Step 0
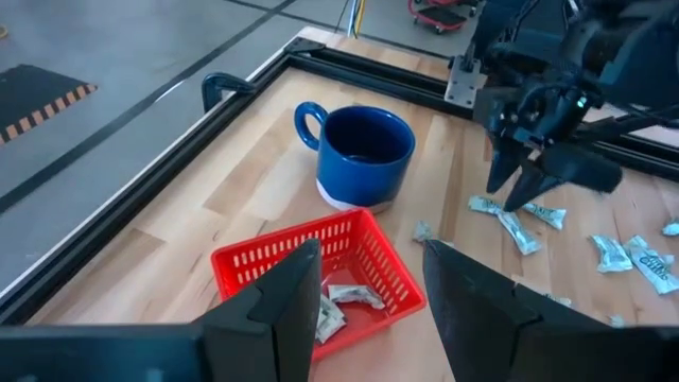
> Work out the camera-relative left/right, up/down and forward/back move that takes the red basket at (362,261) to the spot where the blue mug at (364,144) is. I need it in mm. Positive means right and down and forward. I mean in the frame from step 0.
7, -132, 81
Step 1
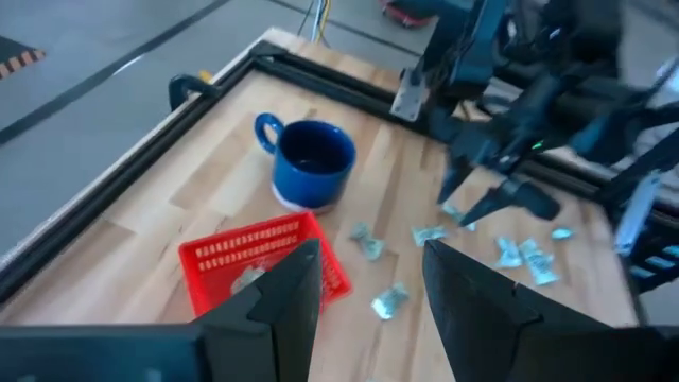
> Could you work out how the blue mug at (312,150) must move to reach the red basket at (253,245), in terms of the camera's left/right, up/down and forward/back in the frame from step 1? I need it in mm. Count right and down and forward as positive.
-61, 124, -98
